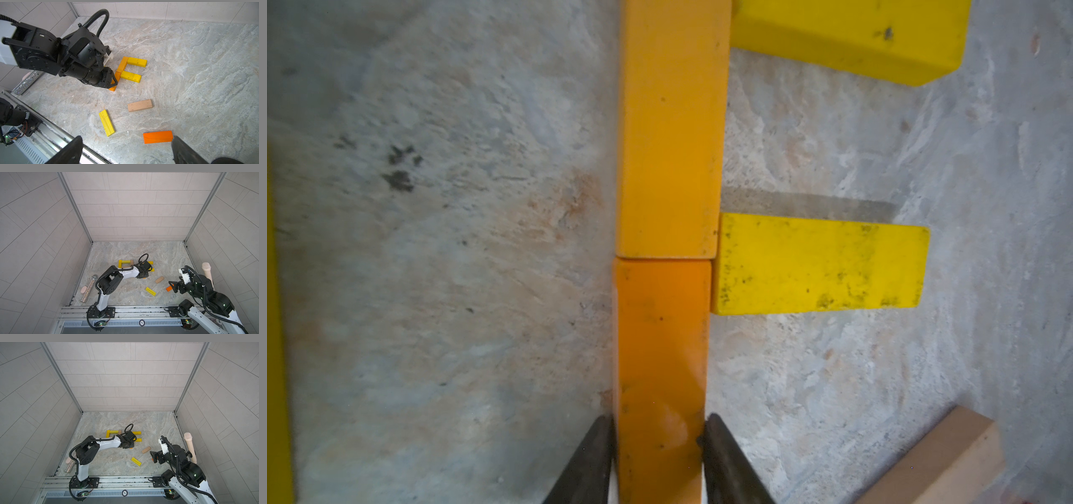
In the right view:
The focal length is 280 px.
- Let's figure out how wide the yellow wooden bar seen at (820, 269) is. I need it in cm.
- Roughly 2.8 cm.
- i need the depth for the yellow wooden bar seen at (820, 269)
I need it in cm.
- Roughly 9.3 cm.
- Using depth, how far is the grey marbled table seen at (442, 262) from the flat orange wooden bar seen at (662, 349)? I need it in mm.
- Roughly 63 mm.
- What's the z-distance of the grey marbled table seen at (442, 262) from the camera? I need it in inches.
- Roughly 3.0 in.
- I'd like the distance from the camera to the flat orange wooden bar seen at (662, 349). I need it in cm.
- Roughly 7.9 cm.
